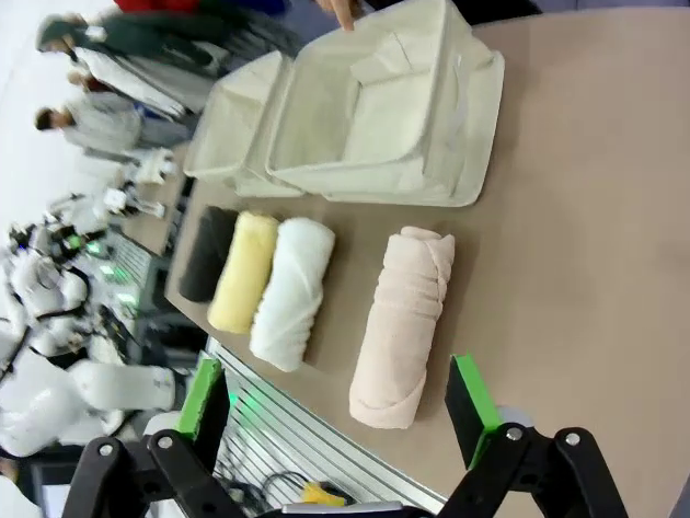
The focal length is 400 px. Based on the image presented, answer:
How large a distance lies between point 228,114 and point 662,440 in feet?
2.974

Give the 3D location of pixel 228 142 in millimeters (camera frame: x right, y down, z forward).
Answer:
(-252, -252, 820)

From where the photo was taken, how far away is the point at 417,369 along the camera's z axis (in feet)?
1.310

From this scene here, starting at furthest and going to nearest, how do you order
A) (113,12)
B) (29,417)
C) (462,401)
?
(113,12)
(29,417)
(462,401)

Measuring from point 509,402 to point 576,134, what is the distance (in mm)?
285

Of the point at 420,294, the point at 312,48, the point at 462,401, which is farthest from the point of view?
the point at 312,48

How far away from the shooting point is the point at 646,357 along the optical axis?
0.891 ft

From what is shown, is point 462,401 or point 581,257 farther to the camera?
point 581,257

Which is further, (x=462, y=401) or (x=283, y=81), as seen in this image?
(x=283, y=81)

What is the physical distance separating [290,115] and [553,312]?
443mm

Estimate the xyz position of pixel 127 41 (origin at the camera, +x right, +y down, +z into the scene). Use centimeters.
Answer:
(-104.1, -105.2, 152.4)

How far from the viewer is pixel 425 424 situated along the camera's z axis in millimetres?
417

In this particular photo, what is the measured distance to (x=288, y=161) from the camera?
57.1cm

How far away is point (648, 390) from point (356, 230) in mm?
418

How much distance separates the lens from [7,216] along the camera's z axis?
11.689 ft

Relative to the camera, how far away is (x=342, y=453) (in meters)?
0.676

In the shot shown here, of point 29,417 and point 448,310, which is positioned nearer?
point 448,310

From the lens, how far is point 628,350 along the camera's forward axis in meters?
0.286

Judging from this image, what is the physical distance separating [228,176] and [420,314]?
462 millimetres

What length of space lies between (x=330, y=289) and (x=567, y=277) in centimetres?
33.2

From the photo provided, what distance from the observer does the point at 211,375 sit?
12.0 cm

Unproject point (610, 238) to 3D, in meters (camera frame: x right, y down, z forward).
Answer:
(0.249, -0.021, 0.319)

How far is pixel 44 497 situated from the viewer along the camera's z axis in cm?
78.5
